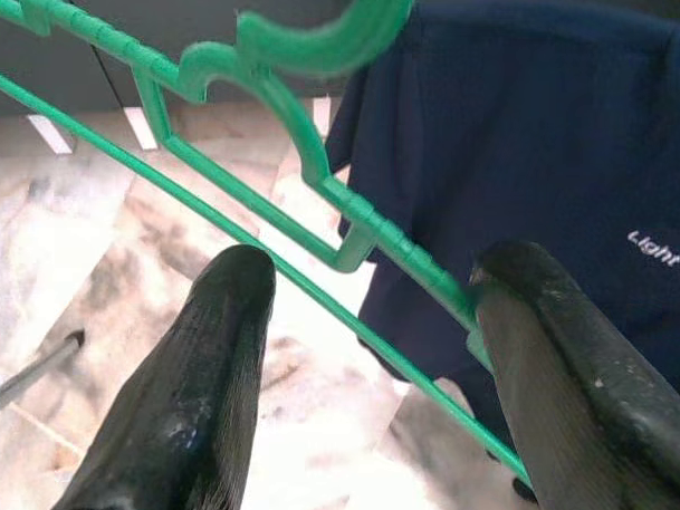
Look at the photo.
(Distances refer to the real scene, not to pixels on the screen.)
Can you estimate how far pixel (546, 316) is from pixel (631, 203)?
21.5 cm

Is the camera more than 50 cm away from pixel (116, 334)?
Yes

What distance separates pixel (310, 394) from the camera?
81.0 cm

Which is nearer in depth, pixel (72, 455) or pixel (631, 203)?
Pixel (631, 203)

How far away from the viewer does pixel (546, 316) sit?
7.0 cm

